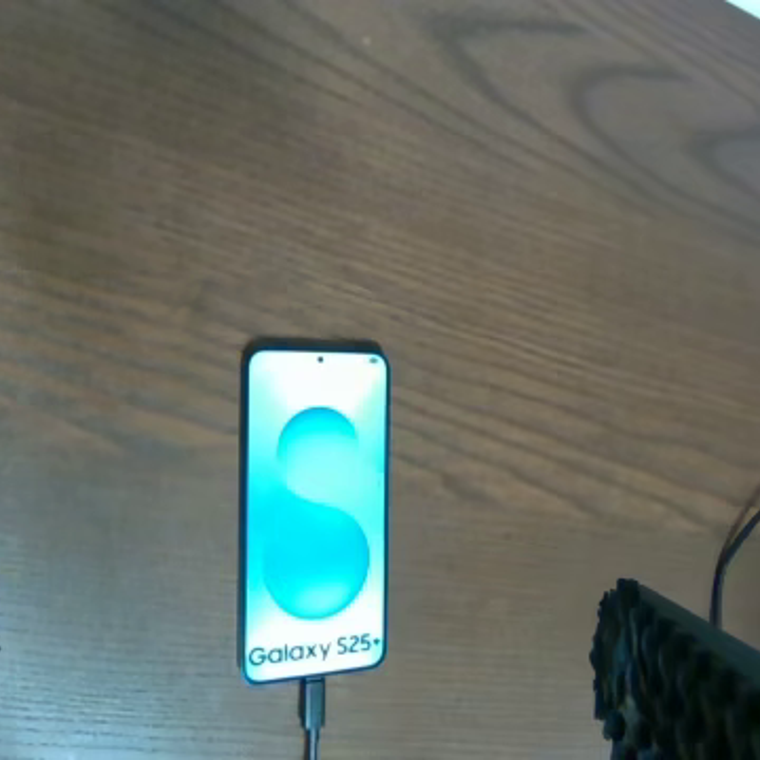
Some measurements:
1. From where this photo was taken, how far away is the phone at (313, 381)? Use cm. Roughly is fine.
Estimated at 33 centimeters.
